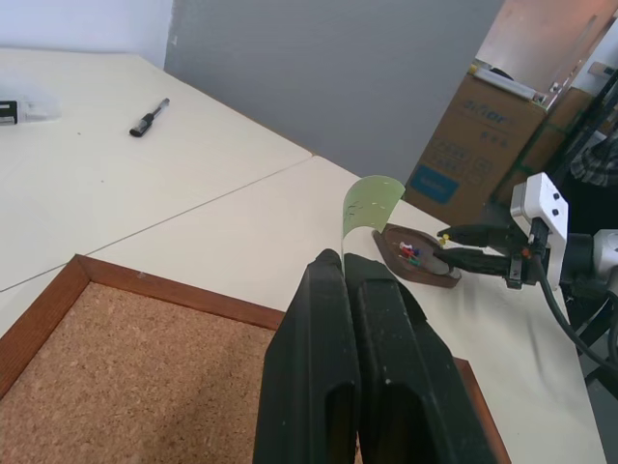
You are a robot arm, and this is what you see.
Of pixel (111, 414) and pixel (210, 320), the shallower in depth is pixel (111, 414).
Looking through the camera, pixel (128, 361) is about 0.202 m away.
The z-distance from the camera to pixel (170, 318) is 0.235 m.
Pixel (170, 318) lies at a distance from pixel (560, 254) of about 0.310 m.
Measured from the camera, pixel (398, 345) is 0.060 m away.
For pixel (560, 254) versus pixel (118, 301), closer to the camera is pixel (118, 301).
